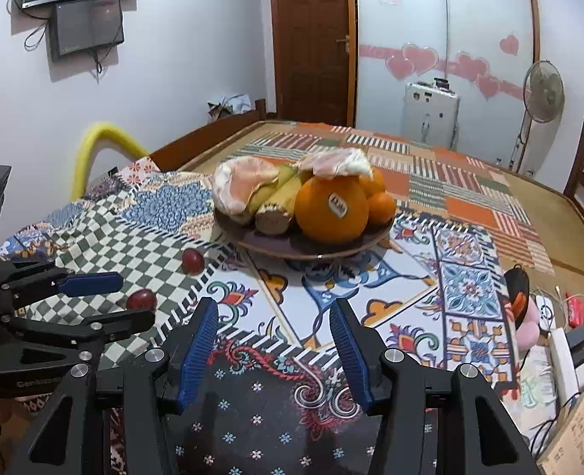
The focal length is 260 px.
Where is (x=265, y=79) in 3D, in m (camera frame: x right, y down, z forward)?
(-0.255, -1.716, 2.498)

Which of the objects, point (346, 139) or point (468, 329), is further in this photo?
point (346, 139)

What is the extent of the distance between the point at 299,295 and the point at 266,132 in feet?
3.707

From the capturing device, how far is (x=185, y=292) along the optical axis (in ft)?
0.685

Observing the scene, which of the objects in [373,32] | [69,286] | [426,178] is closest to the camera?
[69,286]

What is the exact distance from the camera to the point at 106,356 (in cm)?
14.8

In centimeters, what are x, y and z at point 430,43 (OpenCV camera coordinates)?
(104.4, -140.6, 133.9)

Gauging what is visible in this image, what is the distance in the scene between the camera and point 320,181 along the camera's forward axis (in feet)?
0.704

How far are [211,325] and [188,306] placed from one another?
0.364 ft

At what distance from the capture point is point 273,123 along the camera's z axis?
4.296ft

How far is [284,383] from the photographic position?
0.482 feet

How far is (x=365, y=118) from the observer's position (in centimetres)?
191.2

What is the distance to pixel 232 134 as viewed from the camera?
3.716ft

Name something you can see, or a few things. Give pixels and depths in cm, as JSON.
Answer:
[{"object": "plate", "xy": [314, 248], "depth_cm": 23.3}, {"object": "striped mat", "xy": [468, 179], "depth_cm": 83.9}, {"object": "yellow tube", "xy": [106, 130], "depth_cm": 100.1}]

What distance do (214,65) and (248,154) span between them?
4.354ft

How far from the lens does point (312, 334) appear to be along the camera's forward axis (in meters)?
0.178

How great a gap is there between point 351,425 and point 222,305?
13.0 cm

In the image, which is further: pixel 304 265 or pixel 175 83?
pixel 175 83
